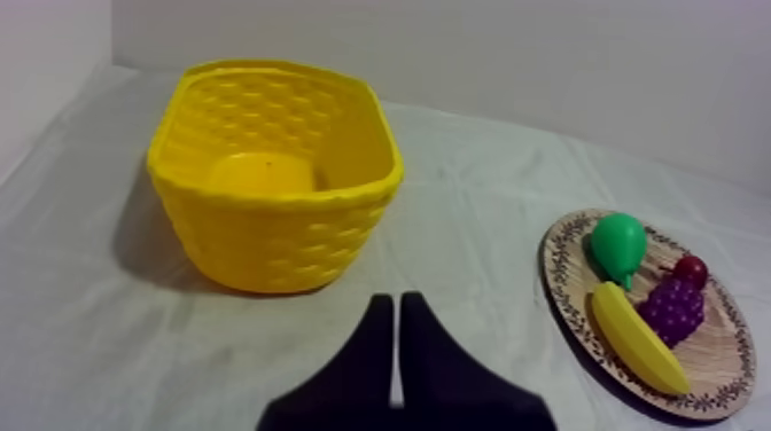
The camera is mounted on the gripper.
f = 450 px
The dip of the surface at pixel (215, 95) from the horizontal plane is 83 degrees.
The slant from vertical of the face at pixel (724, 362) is 83 degrees.
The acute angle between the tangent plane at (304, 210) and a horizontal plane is 86 degrees.
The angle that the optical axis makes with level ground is 38 degrees.
